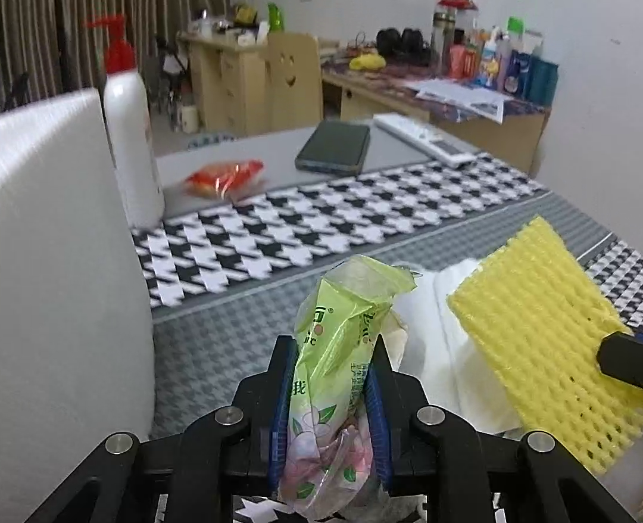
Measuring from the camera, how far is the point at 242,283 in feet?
0.900

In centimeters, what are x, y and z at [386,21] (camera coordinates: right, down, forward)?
(29.2, -108.6, 139.1)

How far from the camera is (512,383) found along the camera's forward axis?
0.119 meters

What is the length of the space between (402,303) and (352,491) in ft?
0.467

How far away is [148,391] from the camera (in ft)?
0.581

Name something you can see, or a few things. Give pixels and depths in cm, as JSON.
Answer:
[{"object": "houndstooth tablecloth", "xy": [266, 240], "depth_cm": 31.7}, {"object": "green tissue pack", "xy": [337, 343], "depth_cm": 9.7}]

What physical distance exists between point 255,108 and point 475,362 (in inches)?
69.42

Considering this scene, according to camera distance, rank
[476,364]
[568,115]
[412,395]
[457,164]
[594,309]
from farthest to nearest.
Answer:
1. [568,115]
2. [457,164]
3. [476,364]
4. [594,309]
5. [412,395]

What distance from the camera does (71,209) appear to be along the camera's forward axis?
10.8 centimetres

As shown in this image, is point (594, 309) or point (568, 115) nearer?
point (594, 309)

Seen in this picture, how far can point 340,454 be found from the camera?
9.8 cm

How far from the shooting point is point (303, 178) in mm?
406

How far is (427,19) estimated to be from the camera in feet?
3.917

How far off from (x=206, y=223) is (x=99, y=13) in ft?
11.737

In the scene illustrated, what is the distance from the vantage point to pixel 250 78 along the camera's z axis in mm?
1609

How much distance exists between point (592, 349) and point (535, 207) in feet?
1.065

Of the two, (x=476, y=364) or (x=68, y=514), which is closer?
(x=68, y=514)

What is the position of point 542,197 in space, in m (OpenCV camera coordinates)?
(0.288, -0.082, 0.412)
